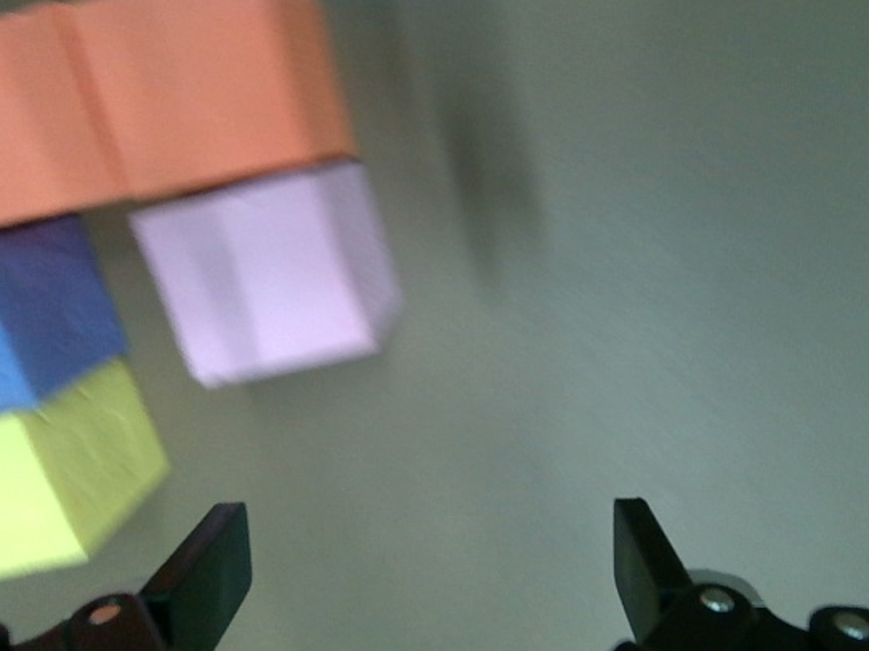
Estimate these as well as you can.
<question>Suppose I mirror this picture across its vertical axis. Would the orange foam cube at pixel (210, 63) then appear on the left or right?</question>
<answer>right</answer>
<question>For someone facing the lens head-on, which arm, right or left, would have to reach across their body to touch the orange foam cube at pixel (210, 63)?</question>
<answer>left</answer>
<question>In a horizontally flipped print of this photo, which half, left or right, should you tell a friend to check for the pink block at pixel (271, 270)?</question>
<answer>right</answer>
